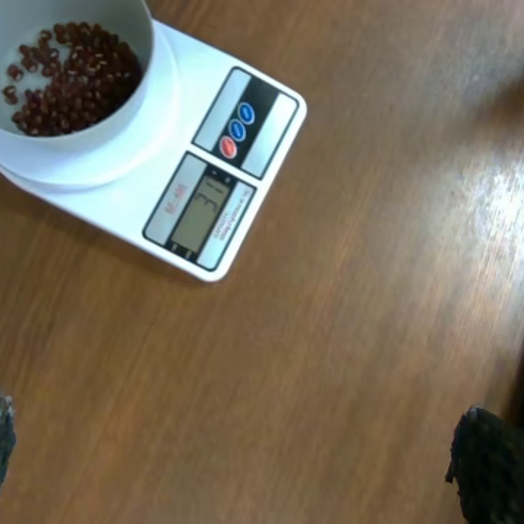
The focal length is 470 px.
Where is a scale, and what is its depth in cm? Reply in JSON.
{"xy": [173, 188], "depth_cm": 32.3}
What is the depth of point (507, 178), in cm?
35.8
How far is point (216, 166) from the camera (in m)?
0.330
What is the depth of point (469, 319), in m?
0.338
